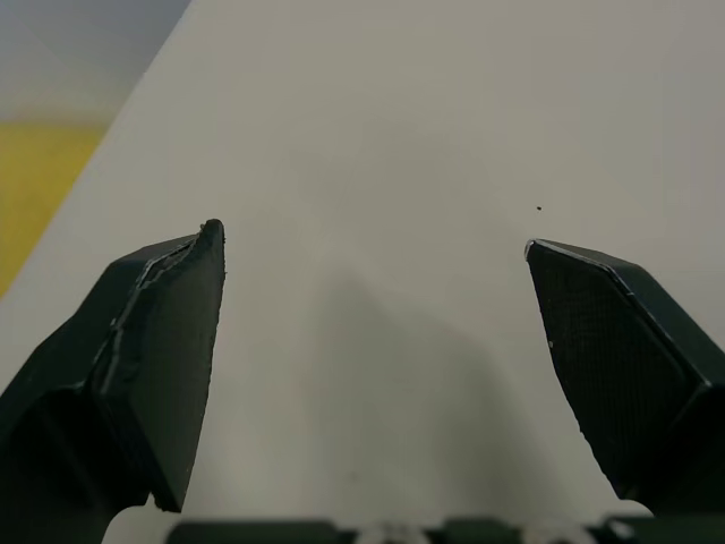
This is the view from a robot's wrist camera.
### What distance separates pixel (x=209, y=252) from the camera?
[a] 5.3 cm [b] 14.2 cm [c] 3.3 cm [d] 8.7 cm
[d] 8.7 cm

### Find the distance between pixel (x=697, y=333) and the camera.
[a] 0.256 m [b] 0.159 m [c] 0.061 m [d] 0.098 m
[c] 0.061 m

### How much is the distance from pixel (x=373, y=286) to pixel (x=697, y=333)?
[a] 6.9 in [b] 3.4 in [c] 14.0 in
[b] 3.4 in

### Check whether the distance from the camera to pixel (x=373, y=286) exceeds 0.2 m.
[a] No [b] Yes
[a] No

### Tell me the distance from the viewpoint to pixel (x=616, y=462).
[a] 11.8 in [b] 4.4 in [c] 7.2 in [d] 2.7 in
[d] 2.7 in

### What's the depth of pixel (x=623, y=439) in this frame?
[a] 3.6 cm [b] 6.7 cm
[b] 6.7 cm

